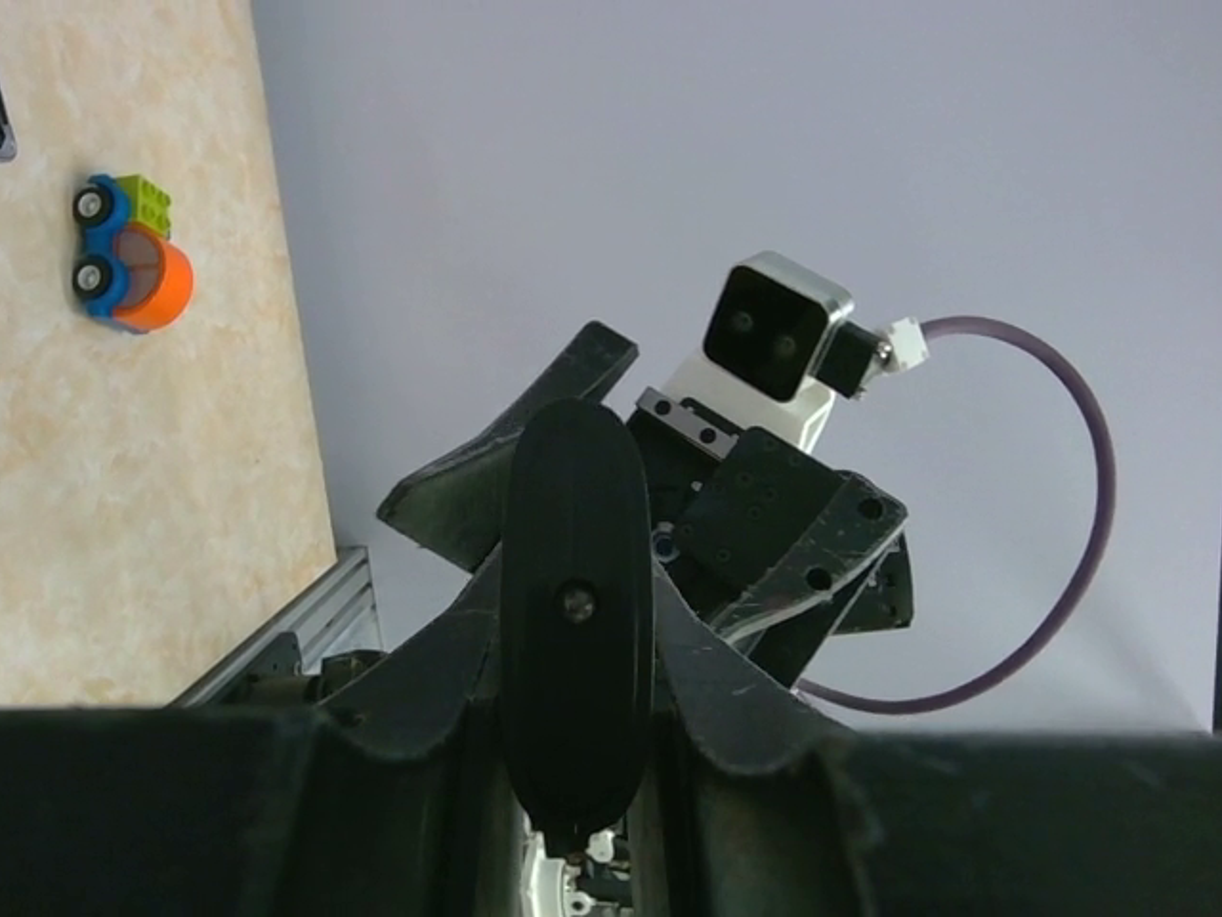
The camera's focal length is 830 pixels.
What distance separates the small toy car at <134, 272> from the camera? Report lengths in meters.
0.525 meters.

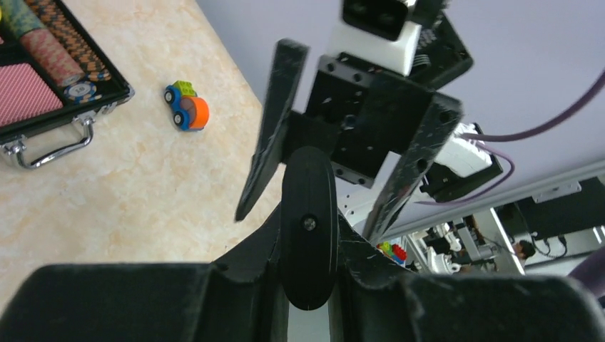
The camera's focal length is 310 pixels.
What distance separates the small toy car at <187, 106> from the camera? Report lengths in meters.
0.590 meters.

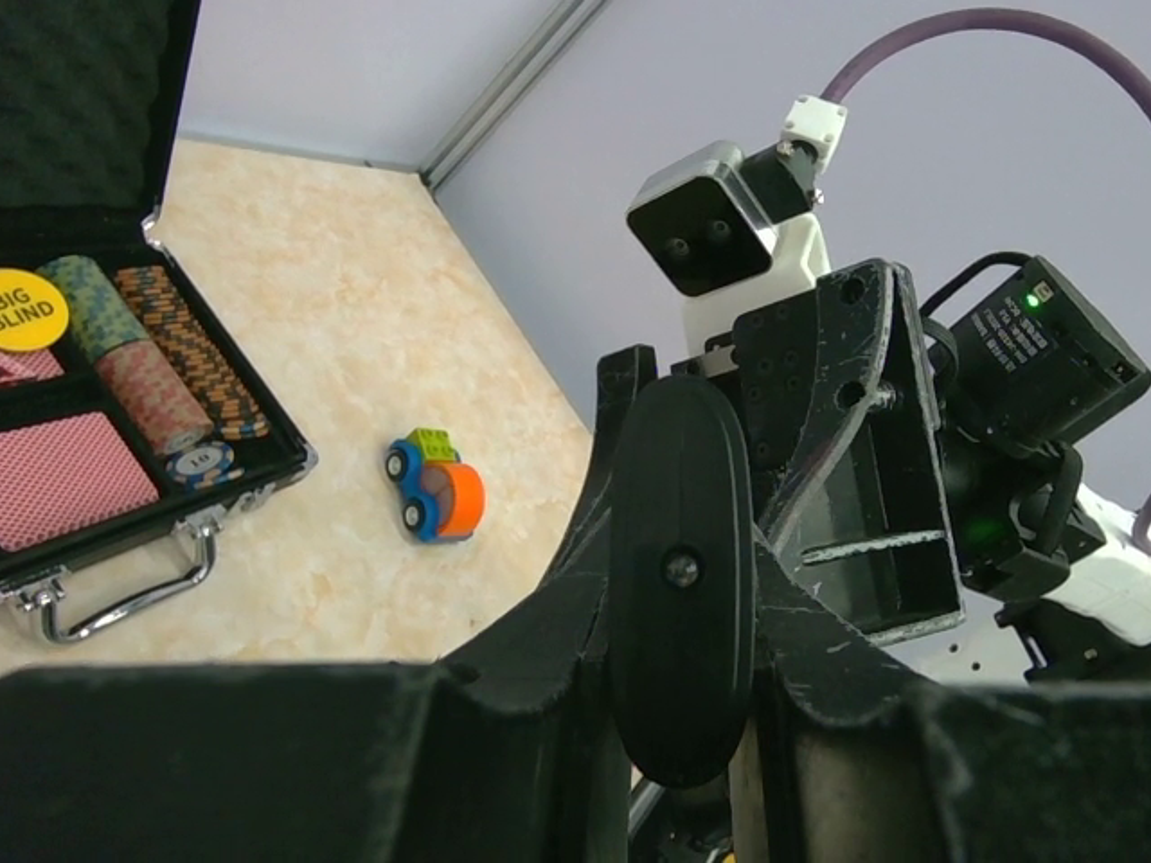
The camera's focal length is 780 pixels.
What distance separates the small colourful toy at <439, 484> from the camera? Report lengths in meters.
0.641 meters.

